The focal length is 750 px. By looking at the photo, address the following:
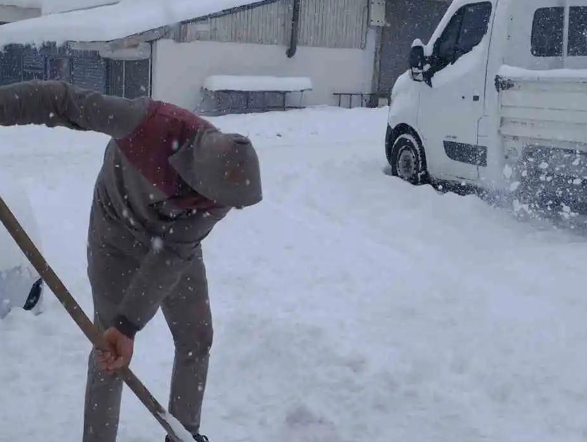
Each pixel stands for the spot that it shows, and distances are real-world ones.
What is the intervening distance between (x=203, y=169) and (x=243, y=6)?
46.9ft

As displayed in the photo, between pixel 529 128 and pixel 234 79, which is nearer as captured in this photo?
pixel 529 128

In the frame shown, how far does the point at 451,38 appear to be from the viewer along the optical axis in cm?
792

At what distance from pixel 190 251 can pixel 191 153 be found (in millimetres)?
344

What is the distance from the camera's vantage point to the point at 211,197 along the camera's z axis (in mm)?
2296

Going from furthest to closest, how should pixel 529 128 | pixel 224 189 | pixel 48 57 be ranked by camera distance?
pixel 48 57
pixel 529 128
pixel 224 189

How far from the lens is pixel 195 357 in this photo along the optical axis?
297 centimetres

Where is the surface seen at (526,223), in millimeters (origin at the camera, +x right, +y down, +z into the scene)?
(2094, 17, 6961)

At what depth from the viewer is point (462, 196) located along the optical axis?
24.8ft

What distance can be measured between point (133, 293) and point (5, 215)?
494 millimetres

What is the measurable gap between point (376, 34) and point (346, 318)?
14740 millimetres

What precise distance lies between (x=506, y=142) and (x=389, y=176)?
71.8 inches

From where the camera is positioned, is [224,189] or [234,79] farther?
[234,79]

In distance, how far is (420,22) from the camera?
19.2 m

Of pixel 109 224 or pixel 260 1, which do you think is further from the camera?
pixel 260 1

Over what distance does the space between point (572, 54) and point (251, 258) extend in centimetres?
379

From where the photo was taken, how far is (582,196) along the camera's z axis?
21.8 ft

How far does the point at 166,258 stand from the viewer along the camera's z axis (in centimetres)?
244

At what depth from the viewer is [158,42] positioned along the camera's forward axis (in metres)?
15.2

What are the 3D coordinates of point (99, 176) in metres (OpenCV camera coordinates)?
(-0.70, -0.16, 2.68)

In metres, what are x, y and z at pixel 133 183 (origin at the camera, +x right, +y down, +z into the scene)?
(-0.54, -0.13, 2.52)

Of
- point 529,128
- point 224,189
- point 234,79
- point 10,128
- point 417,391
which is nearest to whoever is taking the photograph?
point 224,189

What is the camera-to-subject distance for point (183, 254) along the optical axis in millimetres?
2471
